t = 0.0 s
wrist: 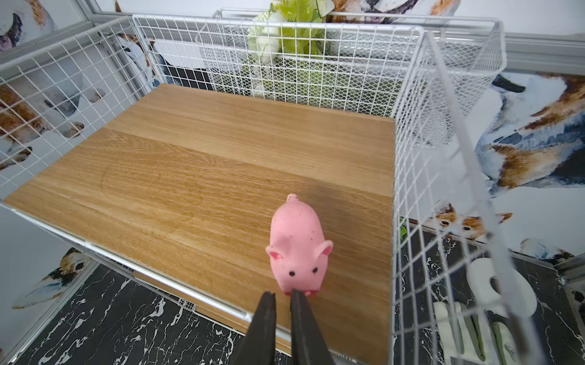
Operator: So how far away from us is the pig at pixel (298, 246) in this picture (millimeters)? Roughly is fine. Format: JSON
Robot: {"answer_mm": 94}
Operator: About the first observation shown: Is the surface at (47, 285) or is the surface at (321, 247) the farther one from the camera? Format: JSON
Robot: {"answer": "surface at (47, 285)"}
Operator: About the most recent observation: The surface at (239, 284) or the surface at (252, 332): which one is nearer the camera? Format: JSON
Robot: {"answer": "surface at (252, 332)"}
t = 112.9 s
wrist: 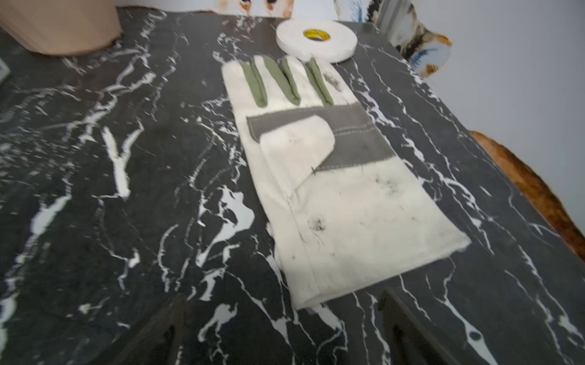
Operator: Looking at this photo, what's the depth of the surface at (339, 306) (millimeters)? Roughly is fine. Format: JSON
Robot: {"answer_mm": 127}
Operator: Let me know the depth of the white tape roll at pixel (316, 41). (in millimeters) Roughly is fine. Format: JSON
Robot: {"answer_mm": 308}
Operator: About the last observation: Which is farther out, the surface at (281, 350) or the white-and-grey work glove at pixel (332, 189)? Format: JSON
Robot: {"answer": "white-and-grey work glove at pixel (332, 189)"}
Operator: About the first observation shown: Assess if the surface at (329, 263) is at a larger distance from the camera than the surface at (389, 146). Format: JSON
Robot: {"answer": false}
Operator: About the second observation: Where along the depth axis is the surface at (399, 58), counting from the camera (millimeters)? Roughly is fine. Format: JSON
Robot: {"answer_mm": 326}
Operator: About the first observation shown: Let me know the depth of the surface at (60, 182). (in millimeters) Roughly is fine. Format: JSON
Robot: {"answer_mm": 176}
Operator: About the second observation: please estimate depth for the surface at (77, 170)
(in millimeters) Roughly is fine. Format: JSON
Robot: {"answer_mm": 161}
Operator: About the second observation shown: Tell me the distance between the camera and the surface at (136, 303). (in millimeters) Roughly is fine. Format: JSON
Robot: {"answer_mm": 118}
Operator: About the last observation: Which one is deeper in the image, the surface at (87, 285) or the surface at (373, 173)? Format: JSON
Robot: {"answer": "surface at (373, 173)"}
